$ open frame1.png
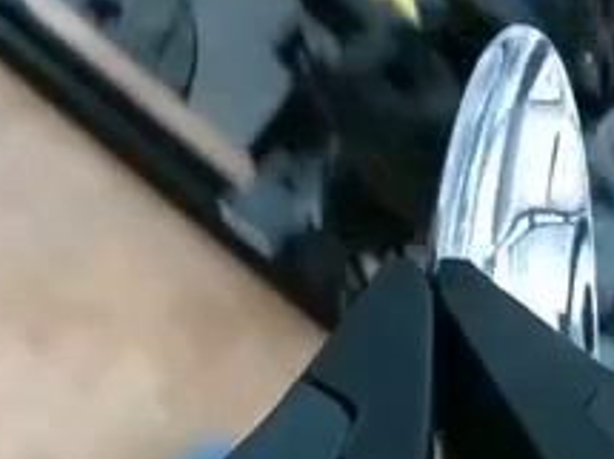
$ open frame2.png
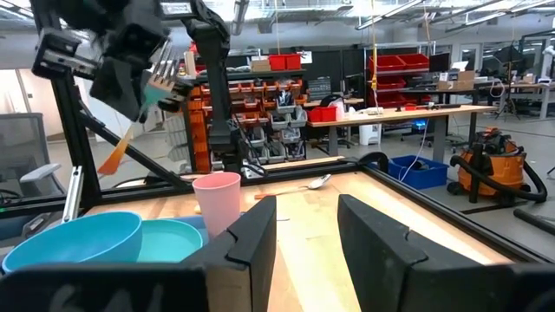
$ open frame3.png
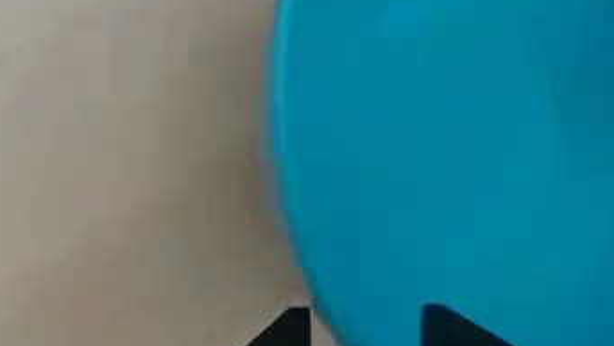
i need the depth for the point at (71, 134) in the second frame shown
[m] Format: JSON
{"answer_m": 0.643}
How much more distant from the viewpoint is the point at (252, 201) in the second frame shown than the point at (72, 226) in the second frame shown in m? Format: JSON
{"answer_m": 0.245}
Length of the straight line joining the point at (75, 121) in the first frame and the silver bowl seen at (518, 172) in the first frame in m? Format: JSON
{"answer_m": 0.605}
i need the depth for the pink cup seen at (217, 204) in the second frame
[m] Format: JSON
{"answer_m": 0.457}
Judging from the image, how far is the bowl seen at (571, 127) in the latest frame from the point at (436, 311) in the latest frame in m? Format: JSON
{"answer_m": 0.110}
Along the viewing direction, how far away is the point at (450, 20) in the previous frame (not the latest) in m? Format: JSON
{"answer_m": 4.939}
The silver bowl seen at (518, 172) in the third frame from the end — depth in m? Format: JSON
{"answer_m": 0.140}
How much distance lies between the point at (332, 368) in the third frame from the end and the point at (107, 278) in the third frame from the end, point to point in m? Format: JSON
{"answer_m": 0.516}
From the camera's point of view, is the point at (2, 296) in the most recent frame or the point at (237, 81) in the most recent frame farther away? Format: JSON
{"answer": "point at (237, 81) in the most recent frame"}
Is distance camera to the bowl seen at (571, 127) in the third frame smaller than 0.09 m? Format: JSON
{"answer": false}
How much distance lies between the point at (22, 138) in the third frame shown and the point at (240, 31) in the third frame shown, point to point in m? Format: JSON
{"answer_m": 0.064}
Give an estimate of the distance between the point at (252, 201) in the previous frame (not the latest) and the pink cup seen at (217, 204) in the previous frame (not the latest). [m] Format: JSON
{"answer_m": 0.200}
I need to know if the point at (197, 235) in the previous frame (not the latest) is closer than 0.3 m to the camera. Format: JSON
{"answer": false}
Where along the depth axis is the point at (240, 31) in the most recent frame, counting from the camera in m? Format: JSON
{"answer_m": 0.166}
